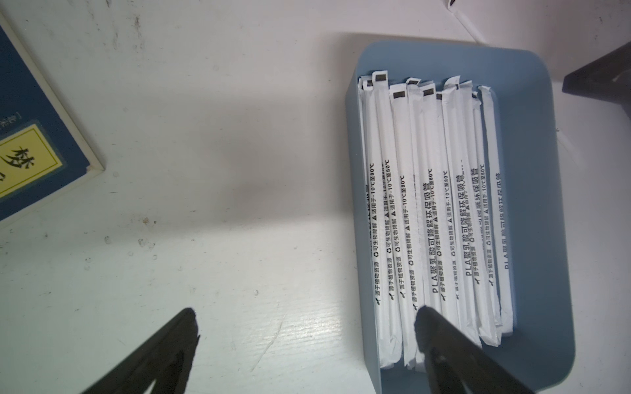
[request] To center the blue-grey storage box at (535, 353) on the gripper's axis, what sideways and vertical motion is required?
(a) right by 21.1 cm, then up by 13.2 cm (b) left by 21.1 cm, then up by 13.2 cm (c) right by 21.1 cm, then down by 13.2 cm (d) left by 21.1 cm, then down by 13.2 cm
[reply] c
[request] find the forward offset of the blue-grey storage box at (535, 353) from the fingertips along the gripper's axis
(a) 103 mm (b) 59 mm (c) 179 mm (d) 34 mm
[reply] b
